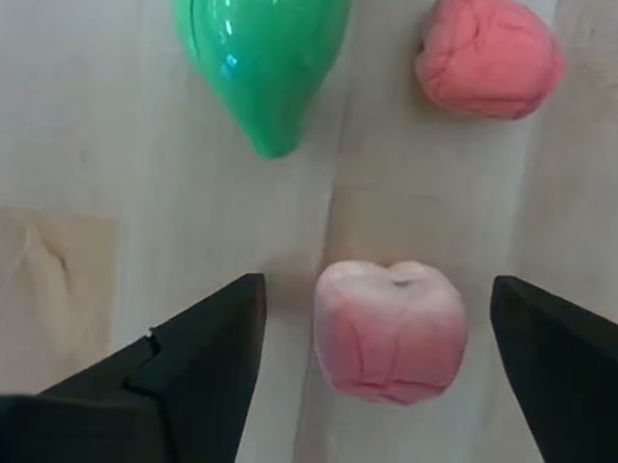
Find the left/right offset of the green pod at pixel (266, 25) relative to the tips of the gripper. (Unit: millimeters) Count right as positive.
-21

